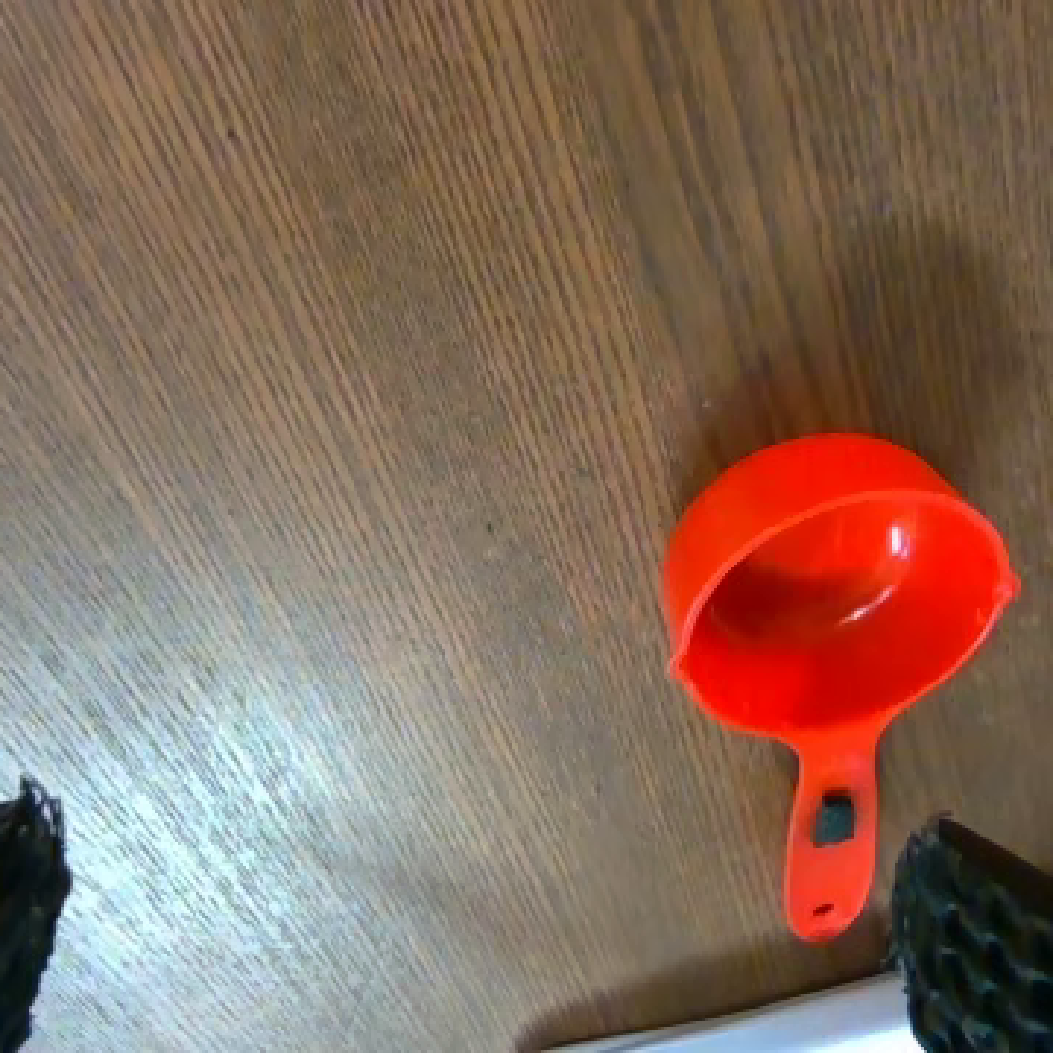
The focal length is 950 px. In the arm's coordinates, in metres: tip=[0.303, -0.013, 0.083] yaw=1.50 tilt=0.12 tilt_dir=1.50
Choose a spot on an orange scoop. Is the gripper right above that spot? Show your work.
Orange scoop: at (840, 583)
Where the gripper would land: (432, 487)
Offset right in the picture ≈ 0.081 m
Offset up in the picture ≈ -0.020 m
Picture right, in the arm's axes = (cos(yaw), sin(yaw)) = (cos(1.50), sin(1.50)) = (0.071, 0.997)
Picture up, in the arm's axes = (-sin(yaw), cos(yaw)) = (-0.997, 0.071)
Move = offset right · picture right + offset up · picture up = 0.081 · (0.071, 0.997) + (-0.020) · (-0.997, 0.071) = (0.026, 0.079) m
Target = tip + move = (0.303, -0.013) + (0.026, 0.079) = (0.329, 0.066) m
Length of the move = √(0.026² + 0.079²) = 0.083 m
Lined up (within 0.02 m)? 0.083 ≥ 0.02, so no
